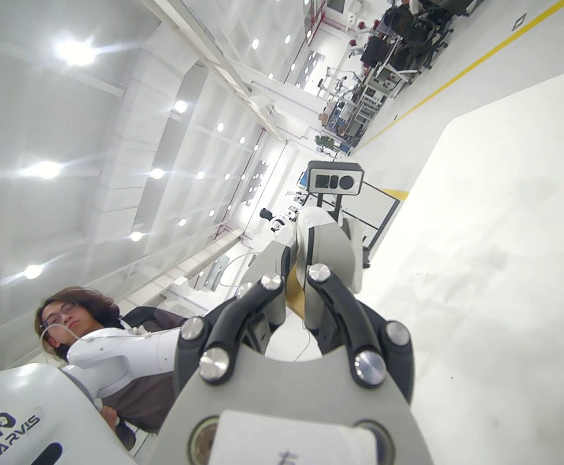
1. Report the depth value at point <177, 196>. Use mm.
4658 millimetres
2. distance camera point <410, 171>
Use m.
2.275 metres
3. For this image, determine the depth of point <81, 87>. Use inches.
86.3 inches
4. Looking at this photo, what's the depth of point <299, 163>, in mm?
6432 millimetres
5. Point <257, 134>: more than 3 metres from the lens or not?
yes
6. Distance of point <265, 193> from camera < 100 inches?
no
